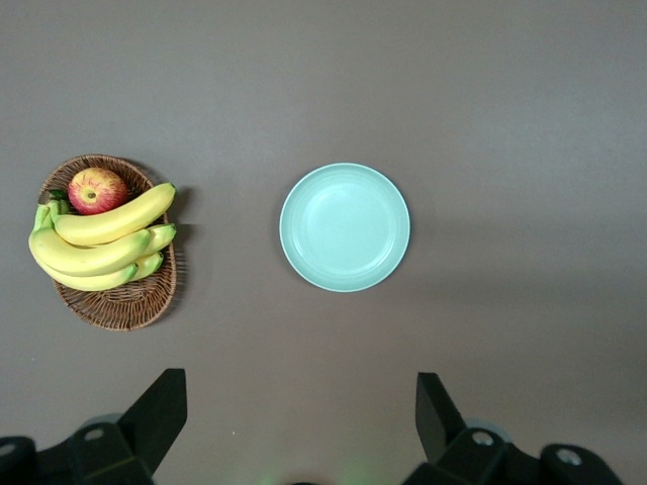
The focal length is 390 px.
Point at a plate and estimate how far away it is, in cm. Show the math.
Pixel: (345, 228)
Opposite edges: (279, 227), (409, 227)
Apparent size = 409 - 279 = 130 px
Actual size ≈ 19.9 cm
Depth = focal length · actual size / apparent size = 390 · 19.9 / 130 = 59.7 cm
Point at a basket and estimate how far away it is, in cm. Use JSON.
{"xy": [121, 308], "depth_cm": 64.4}
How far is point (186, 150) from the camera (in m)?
0.608
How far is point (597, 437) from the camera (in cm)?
66.9
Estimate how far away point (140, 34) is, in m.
0.580
